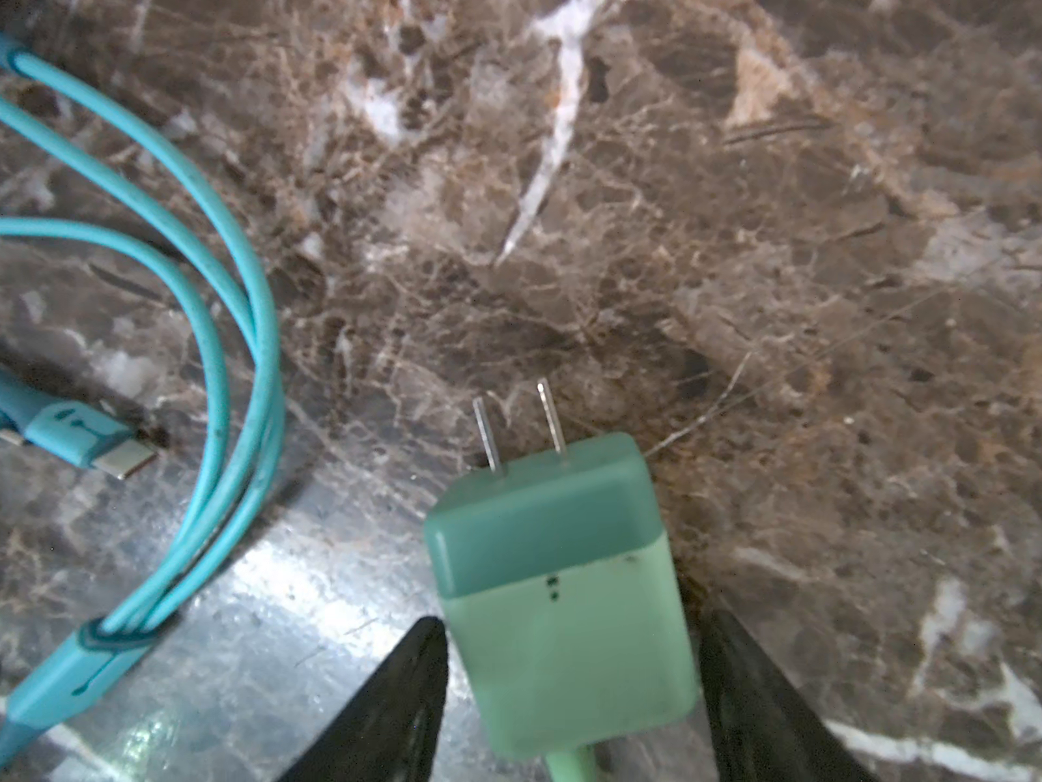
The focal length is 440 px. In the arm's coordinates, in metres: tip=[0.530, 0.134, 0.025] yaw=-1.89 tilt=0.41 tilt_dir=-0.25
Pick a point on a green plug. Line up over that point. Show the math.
Green plug: pixel (553, 575)
Spot straight below the gripper: (569, 638)
Gap right in the picture ≈ -0.002 m
Gap up in the picture ≈ 0.022 m
Picture right, in the arm's axes = (cos(yaw), sin(yaw)) = (cos(-1.89), sin(-1.89)) = (-0.314, -0.949)
Picture up, in the arm's axes = (-sin(yaw), cos(yaw)) = (0.949, -0.314)
Move = gap right · picture right + gap up · picture up = -0.002 · (-0.314, -0.949) + 0.022 · (0.949, -0.314) = (0.022, -0.005) m
Target = tip + move = (0.530, 0.134) + (0.022, -0.005) = (0.552, 0.129) m
Distance to move = √(0.022² + (-0.005)²) = 0.023 m
Already lined up (within 0.02 m)? 0.023 ≥ 0.02, so no
